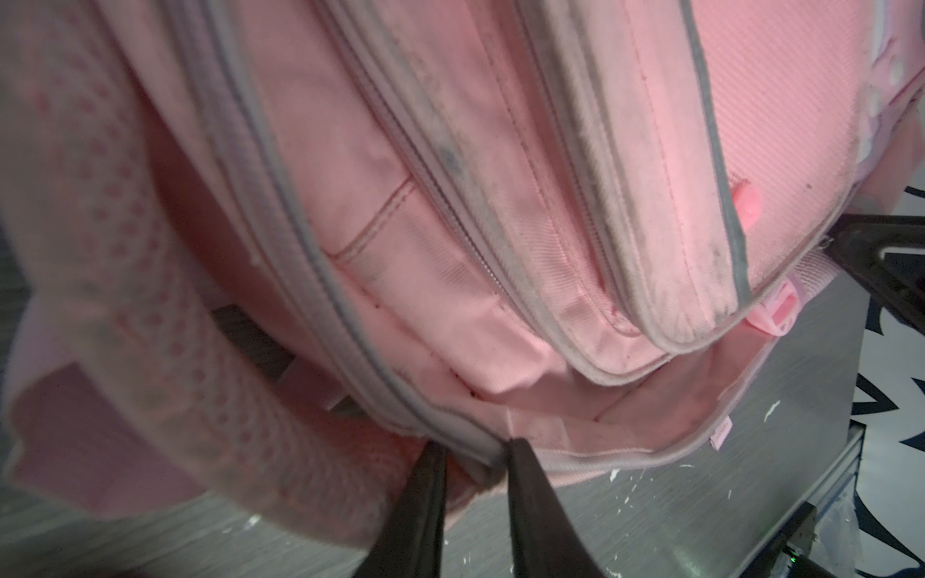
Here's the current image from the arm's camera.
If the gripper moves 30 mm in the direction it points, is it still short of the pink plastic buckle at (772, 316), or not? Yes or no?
Yes
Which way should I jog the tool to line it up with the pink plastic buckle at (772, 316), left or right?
Right
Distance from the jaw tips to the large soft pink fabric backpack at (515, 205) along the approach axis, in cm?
2.3 cm
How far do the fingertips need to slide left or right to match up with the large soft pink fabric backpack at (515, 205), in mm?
Right by 13 mm
